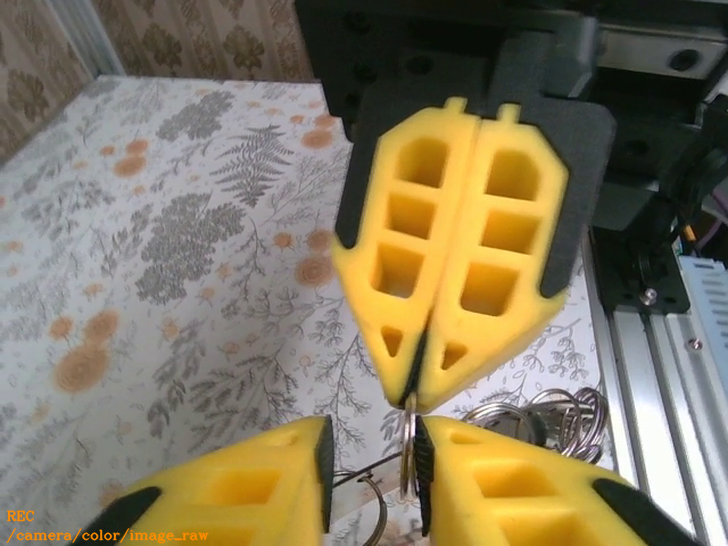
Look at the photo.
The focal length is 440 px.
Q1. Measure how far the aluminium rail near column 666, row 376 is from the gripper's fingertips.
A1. 35.2 centimetres

